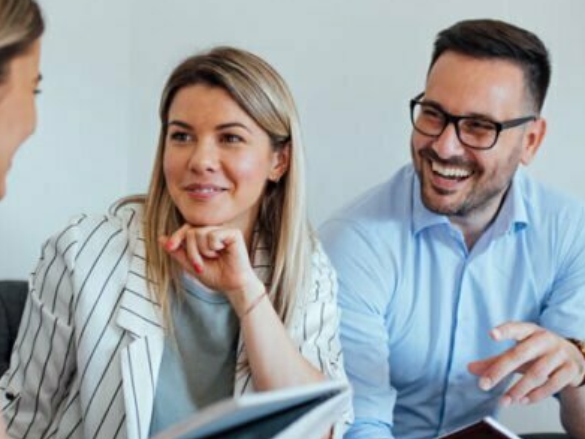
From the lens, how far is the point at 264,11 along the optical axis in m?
3.50

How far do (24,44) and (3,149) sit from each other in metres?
0.10

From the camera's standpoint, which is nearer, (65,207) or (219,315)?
(219,315)

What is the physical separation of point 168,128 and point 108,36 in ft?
4.18

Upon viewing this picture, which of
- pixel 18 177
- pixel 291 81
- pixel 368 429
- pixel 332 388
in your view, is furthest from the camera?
pixel 291 81

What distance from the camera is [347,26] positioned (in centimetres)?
344

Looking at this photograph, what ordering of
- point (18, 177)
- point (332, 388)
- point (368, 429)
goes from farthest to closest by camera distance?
point (18, 177)
point (368, 429)
point (332, 388)

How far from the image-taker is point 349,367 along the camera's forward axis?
8.03 feet

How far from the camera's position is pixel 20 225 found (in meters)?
2.96

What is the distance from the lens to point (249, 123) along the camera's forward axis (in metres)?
2.17

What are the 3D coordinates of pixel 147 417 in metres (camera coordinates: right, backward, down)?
(-0.20, -1.98, 0.27)

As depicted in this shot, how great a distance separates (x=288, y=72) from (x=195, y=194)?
1.39m

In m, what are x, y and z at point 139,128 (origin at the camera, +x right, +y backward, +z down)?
(-0.37, -3.57, -0.22)

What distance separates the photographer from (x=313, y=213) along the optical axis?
11.4 ft

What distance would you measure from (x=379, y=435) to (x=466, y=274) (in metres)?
0.37

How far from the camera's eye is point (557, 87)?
3.29m

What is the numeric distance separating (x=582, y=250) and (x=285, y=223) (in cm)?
70

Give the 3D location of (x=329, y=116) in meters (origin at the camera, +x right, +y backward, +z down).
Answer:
(0.09, -3.45, -0.24)

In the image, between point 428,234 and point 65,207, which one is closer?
point 428,234

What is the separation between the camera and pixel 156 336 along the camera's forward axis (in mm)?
2021

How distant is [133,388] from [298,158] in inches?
17.9

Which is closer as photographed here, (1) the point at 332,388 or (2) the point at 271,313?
(1) the point at 332,388

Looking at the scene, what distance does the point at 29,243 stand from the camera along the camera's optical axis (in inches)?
118
